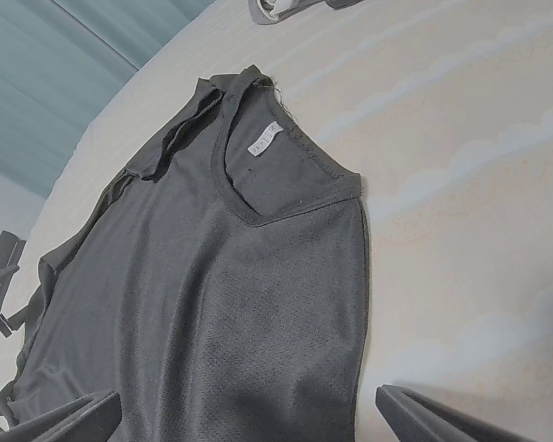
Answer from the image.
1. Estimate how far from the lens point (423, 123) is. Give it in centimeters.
15.2
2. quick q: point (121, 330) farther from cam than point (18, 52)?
Nope.
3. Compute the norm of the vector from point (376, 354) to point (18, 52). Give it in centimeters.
220.3
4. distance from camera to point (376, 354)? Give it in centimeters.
10.6
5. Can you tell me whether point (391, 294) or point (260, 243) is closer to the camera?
point (391, 294)
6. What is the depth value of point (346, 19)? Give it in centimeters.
26.7
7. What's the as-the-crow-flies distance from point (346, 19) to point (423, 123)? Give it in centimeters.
19.6
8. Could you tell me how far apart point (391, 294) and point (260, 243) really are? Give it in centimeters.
7.9
